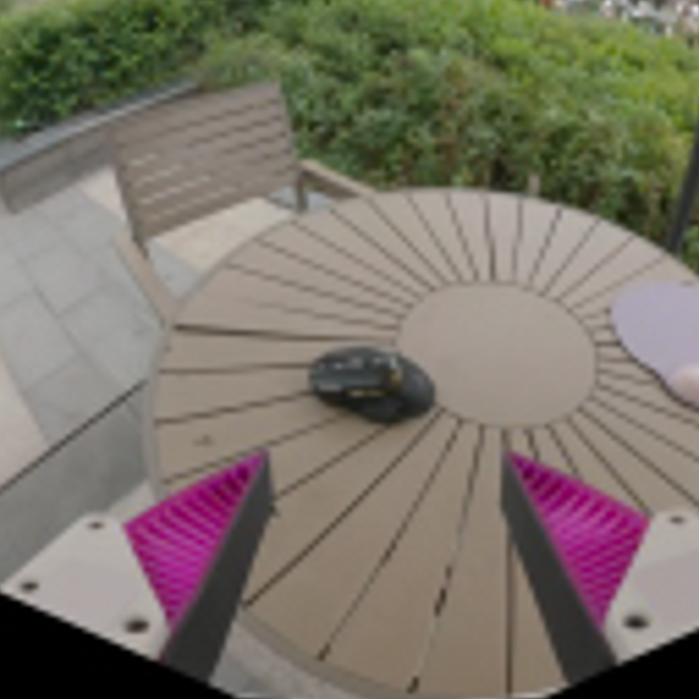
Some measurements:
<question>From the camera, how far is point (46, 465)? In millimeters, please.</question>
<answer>1308</answer>
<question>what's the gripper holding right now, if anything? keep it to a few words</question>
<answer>nothing, it's empty</answer>
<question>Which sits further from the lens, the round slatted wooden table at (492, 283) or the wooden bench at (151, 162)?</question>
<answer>wooden bench</answer>
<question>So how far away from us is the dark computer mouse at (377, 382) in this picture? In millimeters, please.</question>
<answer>479</answer>
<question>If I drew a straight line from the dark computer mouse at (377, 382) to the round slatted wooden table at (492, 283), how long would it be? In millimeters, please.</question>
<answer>269</answer>
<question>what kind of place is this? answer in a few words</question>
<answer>outdoor patio by some bushes</answer>
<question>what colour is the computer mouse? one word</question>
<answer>black</answer>
